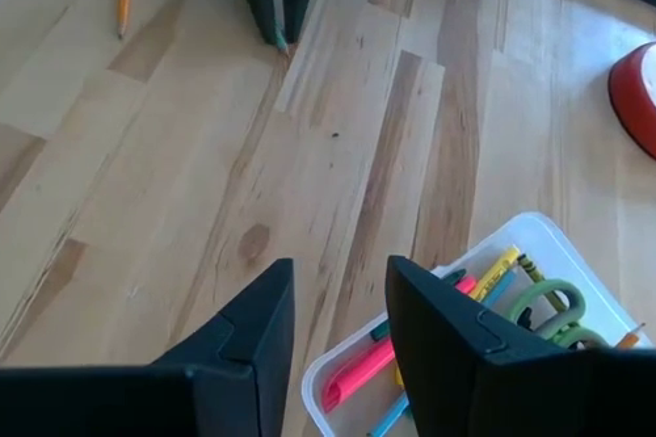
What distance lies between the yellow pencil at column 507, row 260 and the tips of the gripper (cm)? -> 24.5 cm
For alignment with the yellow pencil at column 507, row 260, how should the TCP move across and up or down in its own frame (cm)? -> right 14.2 cm, down 9.2 cm
